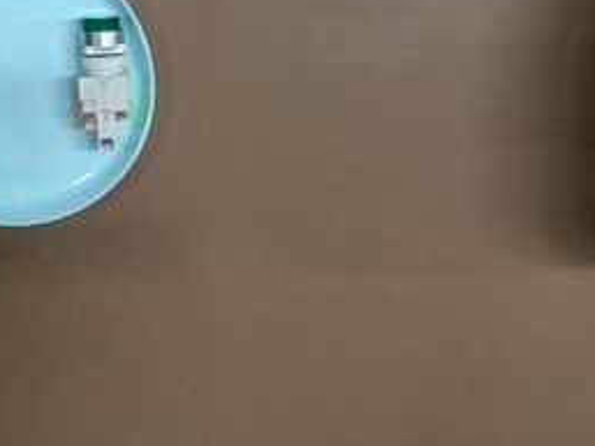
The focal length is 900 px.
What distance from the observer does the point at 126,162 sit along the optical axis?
57.3 centimetres

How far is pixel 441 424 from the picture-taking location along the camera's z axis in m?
0.68

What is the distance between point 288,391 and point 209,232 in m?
0.14

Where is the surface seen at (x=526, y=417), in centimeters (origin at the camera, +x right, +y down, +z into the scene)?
(17.2, 14.6, 69.1)

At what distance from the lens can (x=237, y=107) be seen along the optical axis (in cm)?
58.7

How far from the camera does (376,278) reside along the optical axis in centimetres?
63.9

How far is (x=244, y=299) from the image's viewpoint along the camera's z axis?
63.4 centimetres

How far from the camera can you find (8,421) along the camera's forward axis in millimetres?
646

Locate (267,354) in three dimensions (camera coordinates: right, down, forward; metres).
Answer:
(-0.022, 0.093, 0.650)

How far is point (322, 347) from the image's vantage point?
653 mm

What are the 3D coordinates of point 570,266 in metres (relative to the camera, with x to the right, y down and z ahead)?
(0.196, 0.031, 0.653)

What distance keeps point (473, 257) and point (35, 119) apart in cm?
31.5

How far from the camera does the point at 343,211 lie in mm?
620

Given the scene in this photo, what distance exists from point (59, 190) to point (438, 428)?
330mm

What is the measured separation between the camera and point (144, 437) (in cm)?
66.1

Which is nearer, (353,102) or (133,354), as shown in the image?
(353,102)

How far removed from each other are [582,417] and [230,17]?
0.40 metres

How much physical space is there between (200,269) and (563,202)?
0.849 feet

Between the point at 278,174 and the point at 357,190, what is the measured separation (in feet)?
0.18
